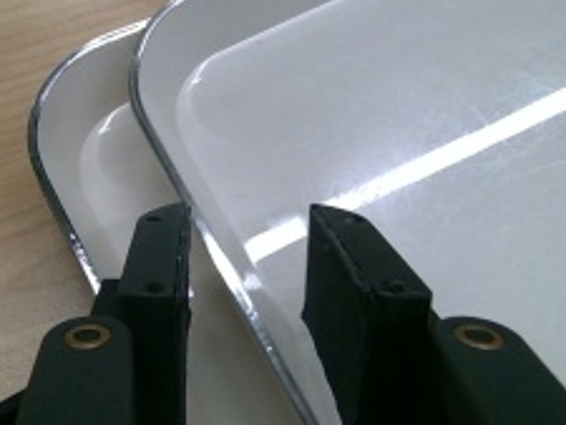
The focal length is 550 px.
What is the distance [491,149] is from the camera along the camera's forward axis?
0.151 meters

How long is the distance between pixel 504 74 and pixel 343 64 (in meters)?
0.048

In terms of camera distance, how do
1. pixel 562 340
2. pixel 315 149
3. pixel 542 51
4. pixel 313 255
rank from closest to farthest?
pixel 313 255 → pixel 562 340 → pixel 315 149 → pixel 542 51

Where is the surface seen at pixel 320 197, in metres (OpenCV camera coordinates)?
(0.008, -0.004, 0.132)

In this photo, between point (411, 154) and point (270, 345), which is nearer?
point (270, 345)

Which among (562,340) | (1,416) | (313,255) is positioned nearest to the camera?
(1,416)

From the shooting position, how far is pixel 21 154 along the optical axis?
0.440ft

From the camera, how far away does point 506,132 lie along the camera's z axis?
0.156 metres

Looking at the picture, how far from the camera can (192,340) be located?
0.104m

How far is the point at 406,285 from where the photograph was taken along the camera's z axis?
0.075 metres

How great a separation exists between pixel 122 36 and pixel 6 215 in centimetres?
5.2

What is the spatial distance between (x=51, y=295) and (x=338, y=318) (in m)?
0.070

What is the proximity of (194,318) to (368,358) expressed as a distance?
4.3 centimetres

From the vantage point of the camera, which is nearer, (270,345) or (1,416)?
(1,416)

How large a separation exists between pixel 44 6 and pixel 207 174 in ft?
0.274

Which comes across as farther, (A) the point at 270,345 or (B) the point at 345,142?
(B) the point at 345,142

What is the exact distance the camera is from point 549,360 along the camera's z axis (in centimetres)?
11.6

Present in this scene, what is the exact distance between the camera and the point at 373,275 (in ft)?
0.253

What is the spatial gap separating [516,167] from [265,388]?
0.302 ft

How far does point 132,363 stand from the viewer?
60mm

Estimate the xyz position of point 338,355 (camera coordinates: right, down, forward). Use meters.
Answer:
(0.008, 0.022, 0.084)

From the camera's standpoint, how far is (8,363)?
4.32 inches

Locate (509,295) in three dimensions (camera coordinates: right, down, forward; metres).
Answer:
(0.047, 0.018, 0.124)
